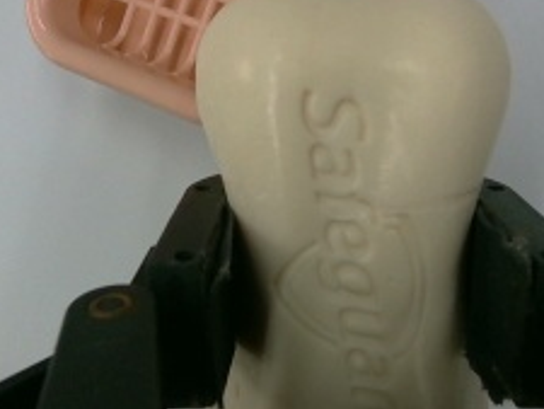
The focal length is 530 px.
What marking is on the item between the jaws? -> Engraved "Safeguard" lettering, partly cut off, over a shield-like outline.
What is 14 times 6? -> 14 times 6 is 84.
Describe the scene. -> A cream bar of soap with engraved lettering sits between two black gripper jaws. Behind it at the upper left is part of a pink plastic dish with a slatted grid. The background is a plain, pale grey surface.
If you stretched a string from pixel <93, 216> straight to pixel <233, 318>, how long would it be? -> 11.8 cm
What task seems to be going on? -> The gripper seems to be picking up or placing a bar of soap near a soap dish.
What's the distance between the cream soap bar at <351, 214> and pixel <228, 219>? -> 2.3 cm
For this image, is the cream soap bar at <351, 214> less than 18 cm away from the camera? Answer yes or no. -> yes
